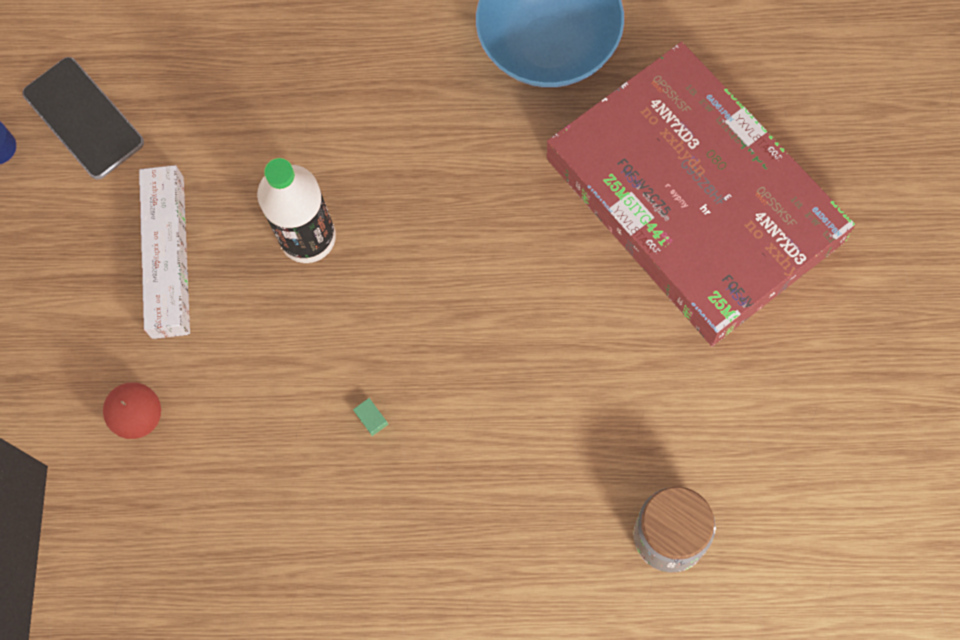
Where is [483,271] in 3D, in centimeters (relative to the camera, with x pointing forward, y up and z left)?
(159.5, 5.6, -0.4)

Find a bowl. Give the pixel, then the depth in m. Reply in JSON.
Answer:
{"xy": [549, 37], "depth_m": 1.680}

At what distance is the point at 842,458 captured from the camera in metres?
1.511

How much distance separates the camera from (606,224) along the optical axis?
1597mm

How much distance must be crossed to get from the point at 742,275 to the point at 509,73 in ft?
1.180

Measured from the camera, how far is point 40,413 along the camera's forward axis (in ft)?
5.135

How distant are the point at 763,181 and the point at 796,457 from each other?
0.313m

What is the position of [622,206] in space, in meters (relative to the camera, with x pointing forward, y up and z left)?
(1.554, 0.128, -0.161)

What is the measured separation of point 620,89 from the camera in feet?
5.246

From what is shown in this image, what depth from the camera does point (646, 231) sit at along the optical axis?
1544 mm

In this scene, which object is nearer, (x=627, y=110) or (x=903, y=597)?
(x=903, y=597)

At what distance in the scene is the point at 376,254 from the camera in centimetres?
160.7

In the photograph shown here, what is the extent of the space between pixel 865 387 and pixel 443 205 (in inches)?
20.70

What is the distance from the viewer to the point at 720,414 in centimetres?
153.2

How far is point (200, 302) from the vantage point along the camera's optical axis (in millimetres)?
1598

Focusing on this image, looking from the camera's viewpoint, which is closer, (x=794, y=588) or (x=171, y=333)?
(x=794, y=588)

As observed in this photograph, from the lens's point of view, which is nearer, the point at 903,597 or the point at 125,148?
the point at 903,597

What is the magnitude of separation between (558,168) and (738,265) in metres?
0.245

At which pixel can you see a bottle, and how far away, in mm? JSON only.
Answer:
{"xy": [296, 211], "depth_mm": 1476}
